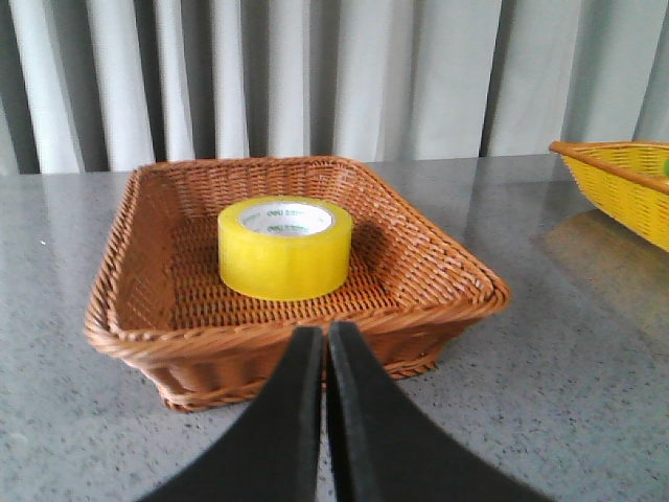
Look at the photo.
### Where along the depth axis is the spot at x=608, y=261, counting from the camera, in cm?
Roughly 49.6 cm.

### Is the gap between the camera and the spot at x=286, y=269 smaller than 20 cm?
No.

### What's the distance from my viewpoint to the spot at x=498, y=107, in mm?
That's 833 mm.

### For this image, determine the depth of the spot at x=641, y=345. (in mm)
Depth: 371 mm.

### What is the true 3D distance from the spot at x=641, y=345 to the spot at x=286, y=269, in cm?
About 26.2 cm apart.

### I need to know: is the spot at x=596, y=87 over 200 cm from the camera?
No.

